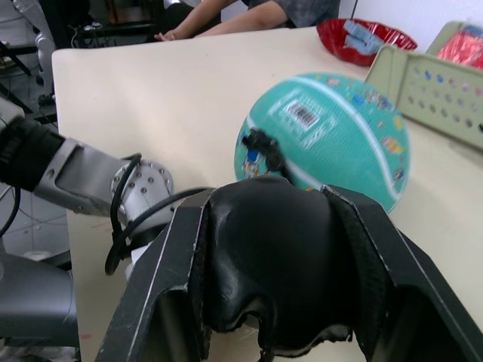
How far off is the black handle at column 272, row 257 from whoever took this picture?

0.066 m

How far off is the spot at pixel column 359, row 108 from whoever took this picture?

0.249 m

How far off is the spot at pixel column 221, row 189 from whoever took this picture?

0.084 m

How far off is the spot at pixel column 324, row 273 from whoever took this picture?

0.066 m

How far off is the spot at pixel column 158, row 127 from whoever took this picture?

0.462 m

